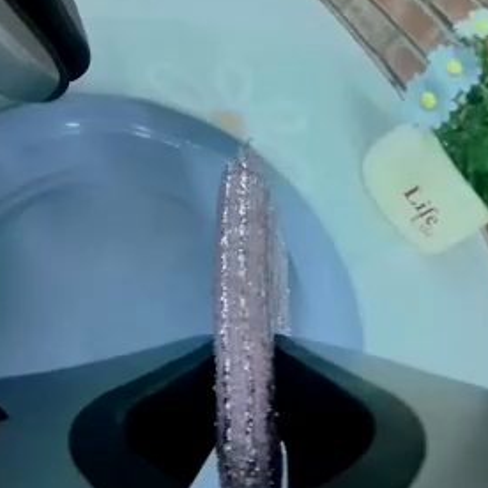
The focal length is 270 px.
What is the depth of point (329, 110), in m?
0.27
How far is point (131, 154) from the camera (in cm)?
14.3
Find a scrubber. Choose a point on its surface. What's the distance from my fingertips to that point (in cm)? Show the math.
Where the fingertips would meet: pixel (235, 334), depth ~ 10.7 cm
Scrubber: pixel (246, 312), depth ~ 9.0 cm
Forward = object depth - fingertip depth = 9.0 - 10.7 = -1.7 cm
Right of the fingertips ~ 0.5 cm
Down from the fingertips ~ -1.7 cm
Distance = sqrt(forward**2 + right**2 + down**2) = sqrt((-1.7)**2 + 0.5**2 + (-1.7)**2) = 2.5 cm
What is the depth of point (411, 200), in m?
0.20
